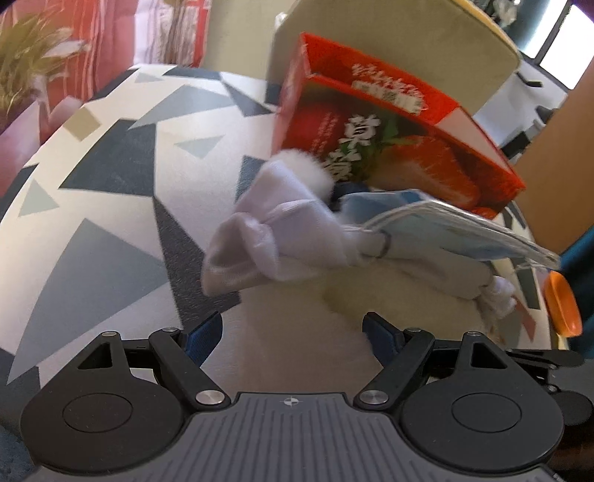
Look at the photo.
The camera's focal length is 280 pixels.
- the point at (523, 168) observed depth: 561 mm
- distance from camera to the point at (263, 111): 374 mm
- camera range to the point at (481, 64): 328 mm
